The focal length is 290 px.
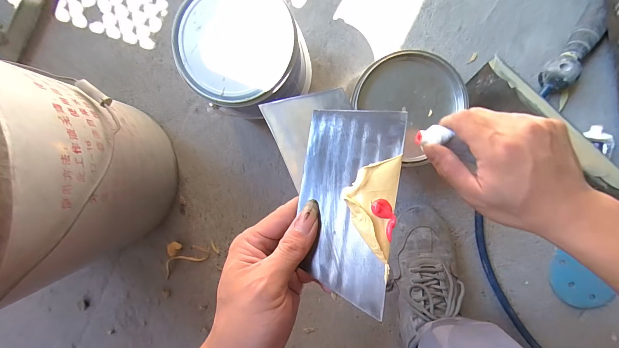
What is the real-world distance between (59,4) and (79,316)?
22.54 inches

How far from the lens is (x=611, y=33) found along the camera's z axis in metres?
0.423

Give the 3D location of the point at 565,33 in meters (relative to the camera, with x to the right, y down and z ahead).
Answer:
(0.393, -0.214, 0.448)

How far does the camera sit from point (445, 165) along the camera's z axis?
266 millimetres

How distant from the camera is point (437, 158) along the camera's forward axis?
270mm

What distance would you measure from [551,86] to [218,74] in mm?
476

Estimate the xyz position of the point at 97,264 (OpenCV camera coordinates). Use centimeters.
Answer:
(-38.4, 16.4, 53.0)

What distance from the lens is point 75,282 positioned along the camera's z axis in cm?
53.6

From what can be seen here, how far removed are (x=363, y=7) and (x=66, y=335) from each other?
0.791 m

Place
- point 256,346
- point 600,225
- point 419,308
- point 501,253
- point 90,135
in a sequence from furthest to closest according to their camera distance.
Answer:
point 501,253 → point 419,308 → point 90,135 → point 600,225 → point 256,346

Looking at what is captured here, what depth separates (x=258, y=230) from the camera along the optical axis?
23.3 cm

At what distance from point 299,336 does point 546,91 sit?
1.843ft

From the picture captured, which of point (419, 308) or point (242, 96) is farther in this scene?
point (419, 308)

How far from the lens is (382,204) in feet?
0.672

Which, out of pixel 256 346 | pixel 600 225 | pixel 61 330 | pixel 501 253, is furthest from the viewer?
pixel 61 330

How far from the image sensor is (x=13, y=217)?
23.3 cm

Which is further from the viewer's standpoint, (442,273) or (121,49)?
(121,49)

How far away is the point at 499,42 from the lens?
465 mm

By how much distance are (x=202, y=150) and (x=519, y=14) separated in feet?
1.844

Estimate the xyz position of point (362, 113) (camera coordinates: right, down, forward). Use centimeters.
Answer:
(4.2, -4.7, 22.8)

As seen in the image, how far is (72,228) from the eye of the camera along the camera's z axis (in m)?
0.293

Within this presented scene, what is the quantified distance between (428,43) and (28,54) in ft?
2.387

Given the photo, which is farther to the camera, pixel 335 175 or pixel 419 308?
pixel 419 308
